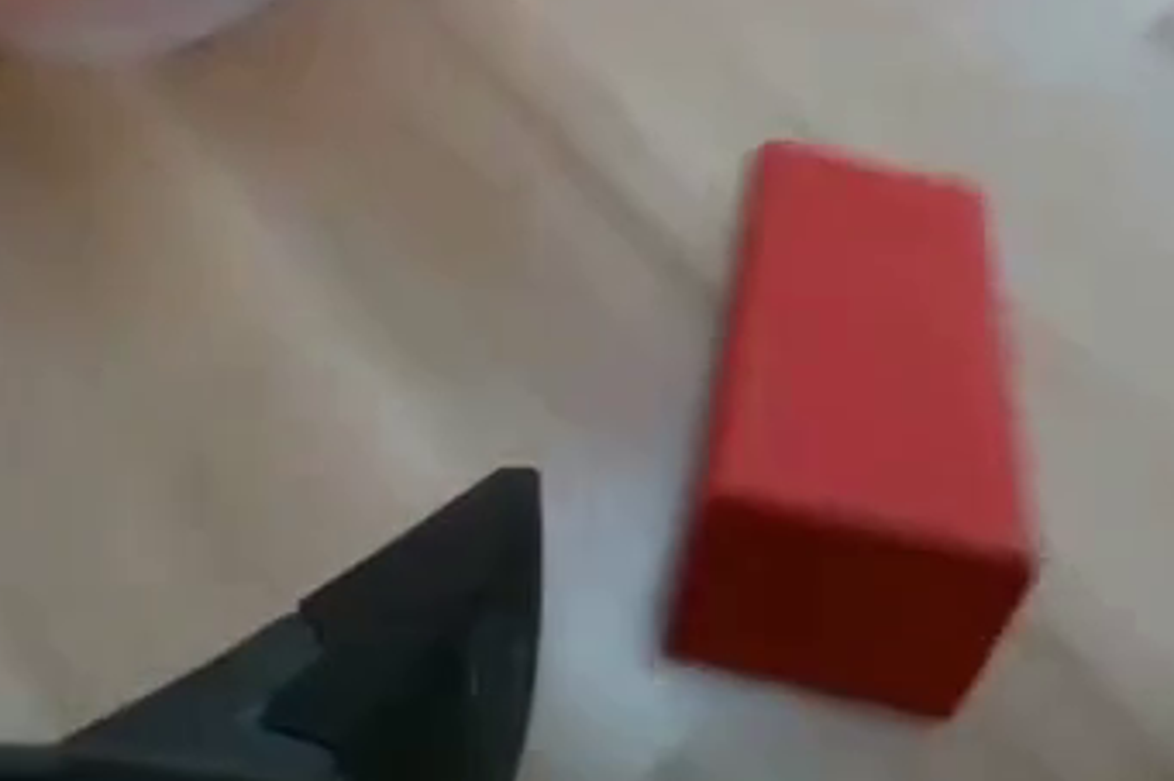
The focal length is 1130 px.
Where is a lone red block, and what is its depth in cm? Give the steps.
Pixel: (855, 428)
Endpoints: (711, 404), (1023, 460)
Span in pixels = √((1023 - 711)² + (460 - 404)²) = 317 px
Actual span ≈ 3.0 cm
Depth = focal length · actual span / span in pixels = 1130 · 3.0 / 317 = 10.7 cm
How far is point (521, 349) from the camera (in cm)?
12.5
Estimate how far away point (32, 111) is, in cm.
13.4
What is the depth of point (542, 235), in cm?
13.2
